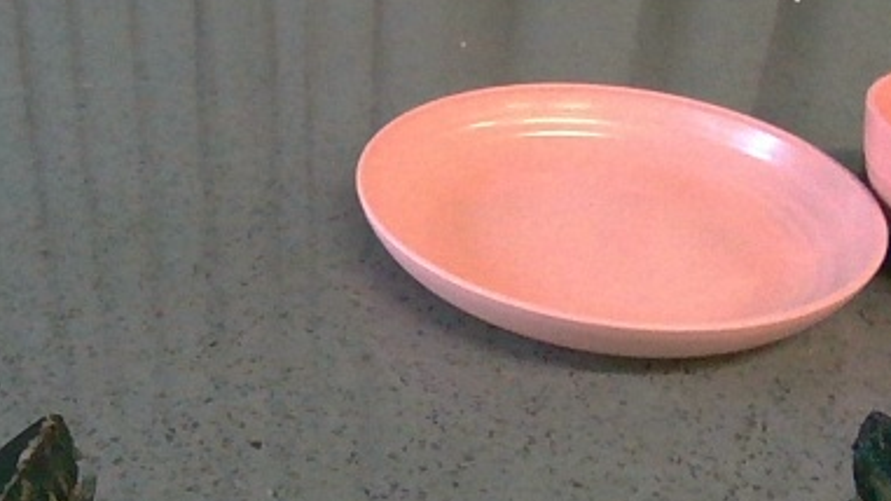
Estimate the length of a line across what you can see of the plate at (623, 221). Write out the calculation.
Physical size ≈ 18.3 cm
Edge pixels: (355, 183), (883, 259)
Size in the image = √((883 − 355)² + (259 − 183)²) = 533 px
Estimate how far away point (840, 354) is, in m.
0.31
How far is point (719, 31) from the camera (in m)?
0.62
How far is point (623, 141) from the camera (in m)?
0.43
